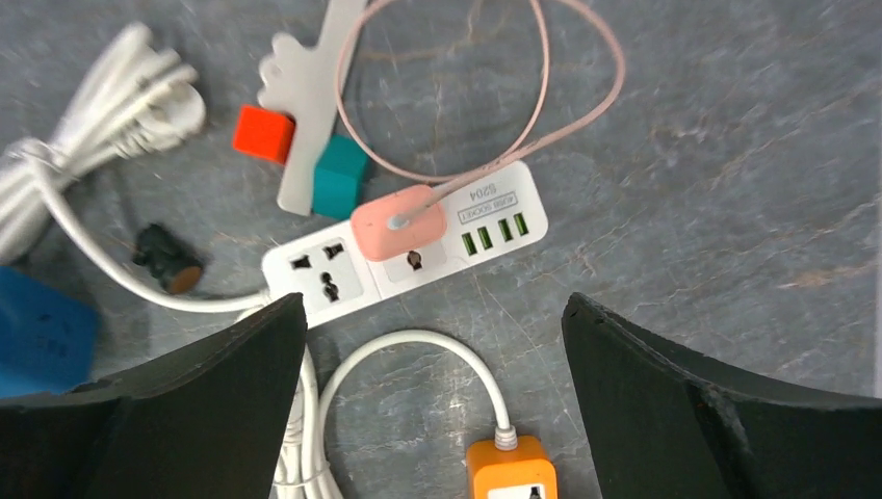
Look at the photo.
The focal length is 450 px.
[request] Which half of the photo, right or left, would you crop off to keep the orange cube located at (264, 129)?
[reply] right
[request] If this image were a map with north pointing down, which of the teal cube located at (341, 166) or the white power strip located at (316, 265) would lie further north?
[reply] the white power strip
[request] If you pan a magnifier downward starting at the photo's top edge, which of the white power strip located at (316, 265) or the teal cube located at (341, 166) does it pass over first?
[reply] the teal cube
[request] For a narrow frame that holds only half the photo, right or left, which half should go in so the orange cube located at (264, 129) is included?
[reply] left
